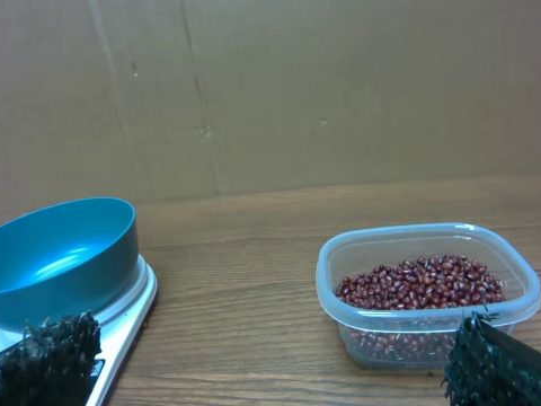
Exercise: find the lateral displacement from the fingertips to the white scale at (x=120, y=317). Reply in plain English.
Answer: Should be 15.5 centimeters to the left.
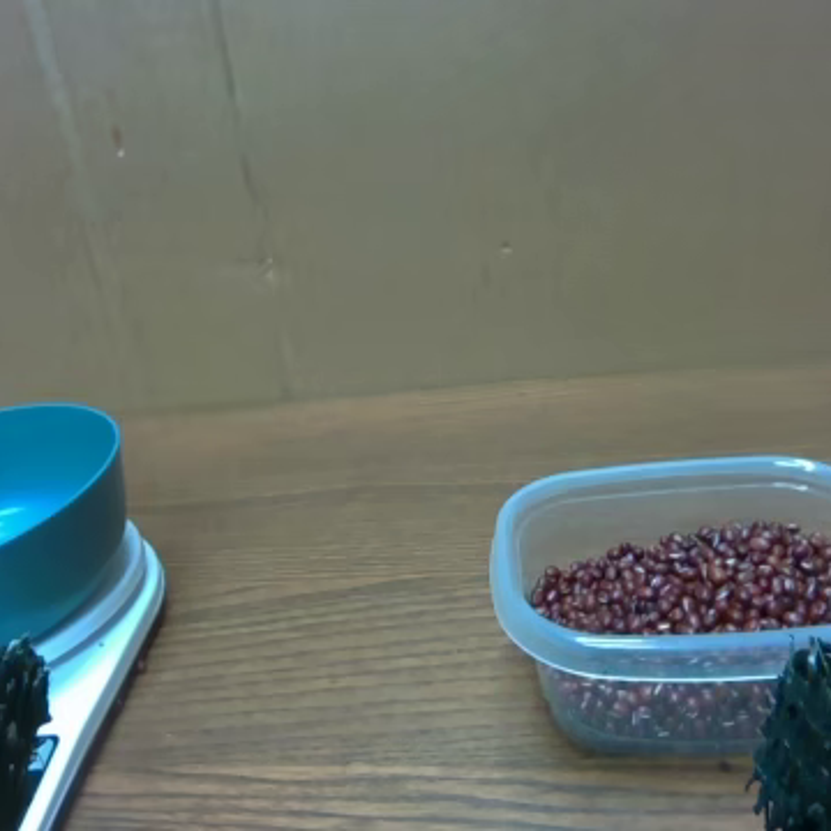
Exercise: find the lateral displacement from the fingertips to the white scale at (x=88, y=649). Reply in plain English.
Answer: Should be 15.5 centimeters to the left.
